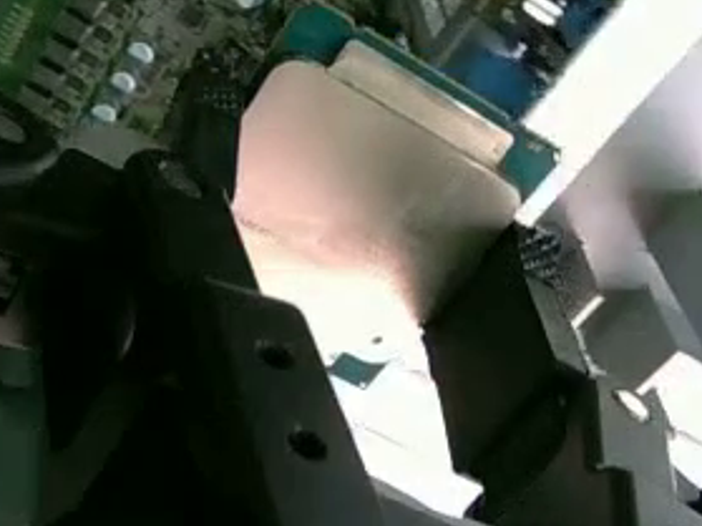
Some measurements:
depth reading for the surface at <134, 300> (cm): 9.6
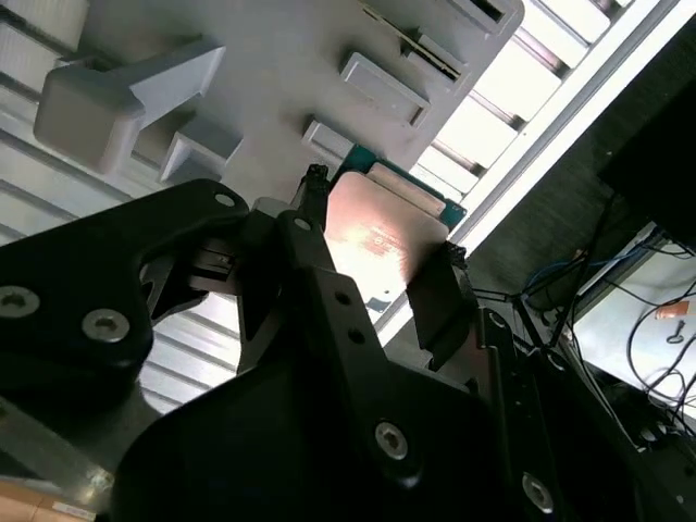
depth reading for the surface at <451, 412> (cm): 8.2
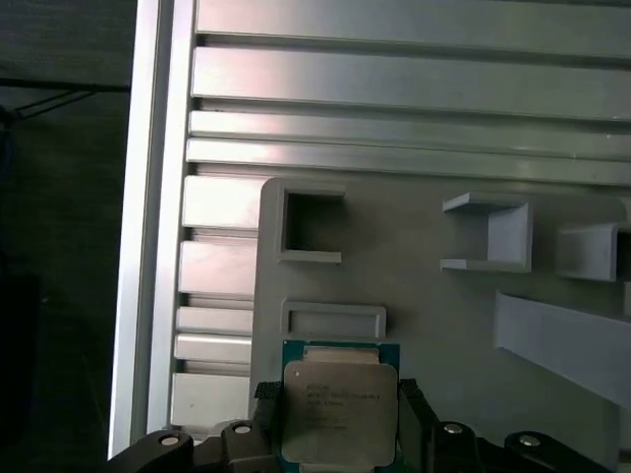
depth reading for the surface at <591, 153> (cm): 24.6
